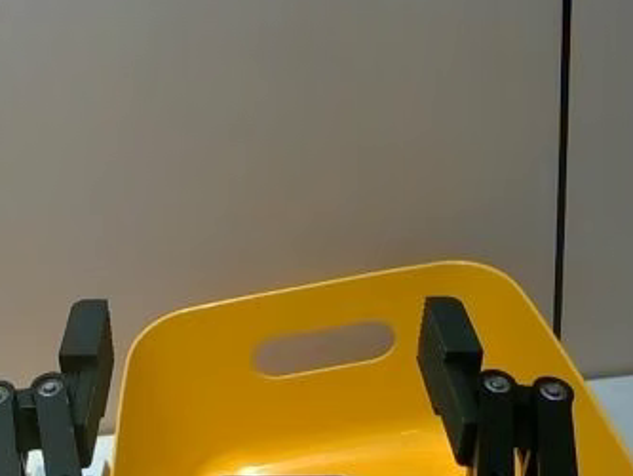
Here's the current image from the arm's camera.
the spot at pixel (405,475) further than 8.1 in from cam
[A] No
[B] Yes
B
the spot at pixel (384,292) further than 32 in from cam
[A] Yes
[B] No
B
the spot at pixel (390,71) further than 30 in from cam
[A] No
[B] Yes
A
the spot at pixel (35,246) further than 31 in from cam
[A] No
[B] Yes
A
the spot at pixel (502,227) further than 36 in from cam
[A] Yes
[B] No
B
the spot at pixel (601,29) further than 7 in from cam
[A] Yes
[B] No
A
